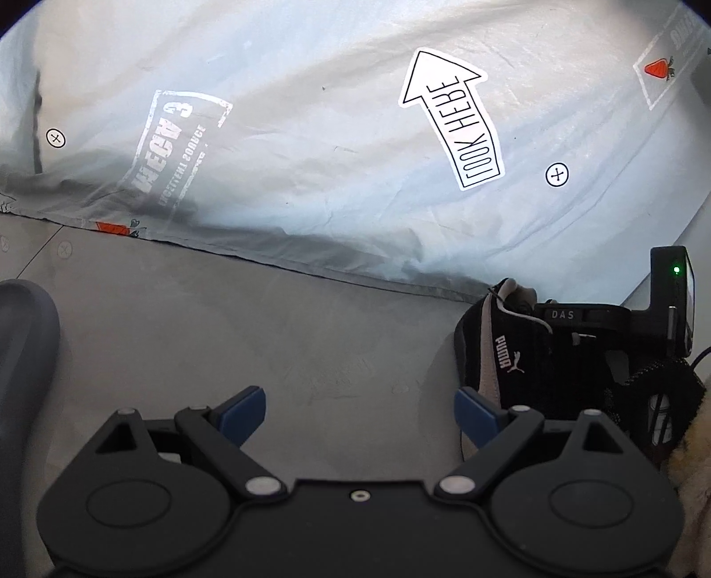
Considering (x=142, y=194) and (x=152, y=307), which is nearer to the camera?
(x=152, y=307)

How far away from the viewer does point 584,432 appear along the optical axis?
73mm

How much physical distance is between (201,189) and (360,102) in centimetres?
16.8

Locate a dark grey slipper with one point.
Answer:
(26,347)

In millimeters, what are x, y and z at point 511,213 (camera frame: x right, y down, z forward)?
(154, -99, 311)

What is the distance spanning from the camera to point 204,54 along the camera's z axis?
0.190 metres

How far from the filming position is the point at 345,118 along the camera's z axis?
9.49 inches

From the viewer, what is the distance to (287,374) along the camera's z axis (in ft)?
0.732

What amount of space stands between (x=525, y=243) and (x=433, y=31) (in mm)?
249

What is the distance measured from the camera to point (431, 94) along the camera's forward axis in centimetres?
22.4

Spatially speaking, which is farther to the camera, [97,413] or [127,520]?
[97,413]

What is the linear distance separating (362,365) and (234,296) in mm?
117

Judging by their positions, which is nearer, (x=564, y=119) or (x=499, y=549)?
(x=499, y=549)

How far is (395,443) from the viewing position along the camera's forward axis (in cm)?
21.5

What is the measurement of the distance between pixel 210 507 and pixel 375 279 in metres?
0.303

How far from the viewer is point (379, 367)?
26.1 centimetres

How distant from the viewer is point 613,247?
0.348 m

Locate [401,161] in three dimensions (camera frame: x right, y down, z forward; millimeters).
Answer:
(33, -127, 265)
